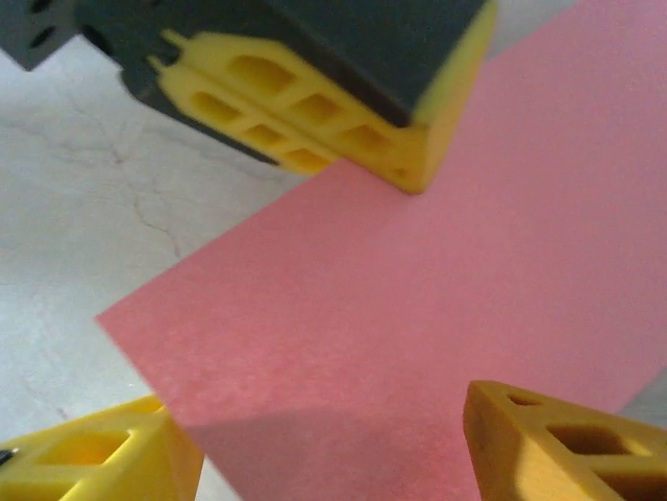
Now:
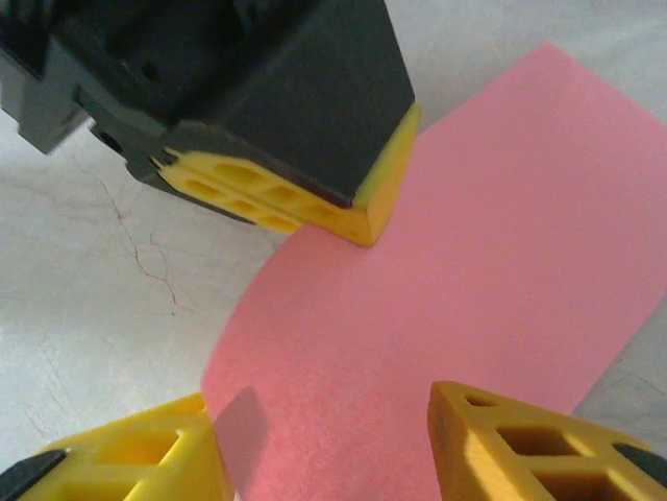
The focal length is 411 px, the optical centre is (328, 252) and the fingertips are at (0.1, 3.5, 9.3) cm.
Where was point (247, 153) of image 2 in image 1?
[277, 28]
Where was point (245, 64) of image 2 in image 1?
out of view
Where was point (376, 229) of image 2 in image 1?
[430, 168]
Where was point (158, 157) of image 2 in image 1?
[157, 51]
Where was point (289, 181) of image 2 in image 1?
[330, 79]
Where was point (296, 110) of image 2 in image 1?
out of view
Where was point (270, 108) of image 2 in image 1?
out of view
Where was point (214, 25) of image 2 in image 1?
out of view
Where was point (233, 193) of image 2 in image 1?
[253, 112]
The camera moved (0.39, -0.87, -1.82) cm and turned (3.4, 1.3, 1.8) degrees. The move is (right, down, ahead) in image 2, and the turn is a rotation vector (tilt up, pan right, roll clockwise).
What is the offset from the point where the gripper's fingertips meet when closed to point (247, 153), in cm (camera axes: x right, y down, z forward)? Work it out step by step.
In image 1: (277, 28)
Lens distortion: small
Corrected for the turn = (277, 28) rotated by (-3.4, -1.3, -1.8) degrees = (263, 60)
Shift in y = 60 - 153 = -93 px
Pixels from centre = 60 - 252 = -192 px
Depth = (focal length * move down - pixels from centre * move ahead) / shift = (411 * (-0.87) - (-192) * (-1.82)) / (-93) = (-357.57 - 349.44) / (-93) = -707.01 / (-93) = 7.6 cm
Right of the camera = (x - centre x) * depth / focal length = (247 - 328) * 7.6 / 411 = -1.5 cm
Down from the camera = (y - centre y) * depth / focal length = (153 - 252) * 7.6 / 411 = -1.8 cm
From the fingertips = (right, down, depth) - fingertips = (-1.5, -1.8, 7.6) - (0.1, 3.5, 9.3) = (-1.6, -5.3, -1.7) cm
If I closed now, would that point be between the fingertips? no
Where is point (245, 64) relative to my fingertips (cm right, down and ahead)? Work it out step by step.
In image 1: out of view, so can't triangulate
Depth: about 7.4 cm
Right of the camera = (x - centre x) * depth / focal length = (245 - 328) * 7.4 / 411 = -1.5 cm
Down from the camera = (y - centre y) * depth / focal length = (64 - 252) * 7.4 / 411 = -3.4 cm
From the fingertips = (right, down, depth) - fingertips = (-1.5, -3.4, 7.4) - (0.1, 3.5, 9.3) = (-1.6, -6.9, -1.9) cm
If I closed now, would that point be between the fingertips? no
